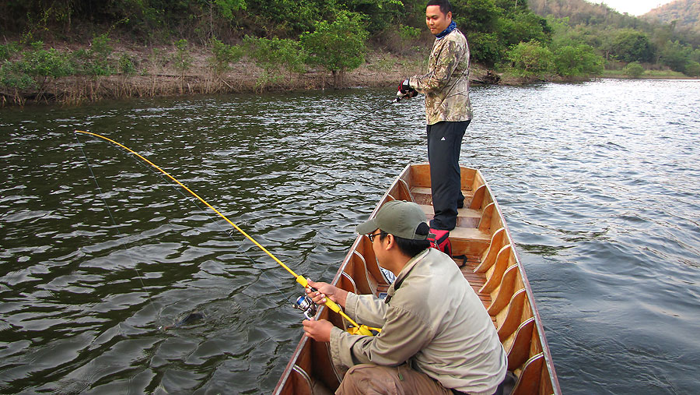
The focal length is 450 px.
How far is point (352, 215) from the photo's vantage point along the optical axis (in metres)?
8.02

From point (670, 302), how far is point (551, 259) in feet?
5.02

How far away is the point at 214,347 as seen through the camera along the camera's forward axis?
4.45 meters

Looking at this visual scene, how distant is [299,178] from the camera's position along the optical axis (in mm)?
10164

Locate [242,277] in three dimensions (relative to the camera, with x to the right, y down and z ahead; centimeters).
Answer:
(-140, 104, 582)

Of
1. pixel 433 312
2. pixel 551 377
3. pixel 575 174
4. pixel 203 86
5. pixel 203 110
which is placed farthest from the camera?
pixel 203 86

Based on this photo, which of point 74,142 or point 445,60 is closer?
point 445,60

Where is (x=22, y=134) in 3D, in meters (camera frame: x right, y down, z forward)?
(-9.66, -1.86, 13.19)

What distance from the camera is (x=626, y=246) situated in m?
7.29

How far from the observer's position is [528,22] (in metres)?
62.0

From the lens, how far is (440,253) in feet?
8.02

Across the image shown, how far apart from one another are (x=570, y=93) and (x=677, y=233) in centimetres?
2935

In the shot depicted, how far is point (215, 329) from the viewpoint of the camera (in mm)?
4750

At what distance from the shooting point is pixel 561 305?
548 centimetres

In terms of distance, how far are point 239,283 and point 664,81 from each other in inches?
2926

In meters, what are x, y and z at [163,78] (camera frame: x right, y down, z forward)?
(-9.45, -6.04, 22.70)

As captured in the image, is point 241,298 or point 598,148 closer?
point 241,298

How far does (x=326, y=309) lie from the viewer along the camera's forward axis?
3436mm

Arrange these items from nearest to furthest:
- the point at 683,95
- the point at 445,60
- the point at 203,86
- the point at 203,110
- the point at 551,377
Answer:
the point at 551,377, the point at 445,60, the point at 203,110, the point at 203,86, the point at 683,95

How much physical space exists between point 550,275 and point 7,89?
20661 millimetres

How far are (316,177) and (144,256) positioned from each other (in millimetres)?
4715

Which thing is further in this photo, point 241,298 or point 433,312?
point 241,298

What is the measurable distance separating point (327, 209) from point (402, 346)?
6065 millimetres
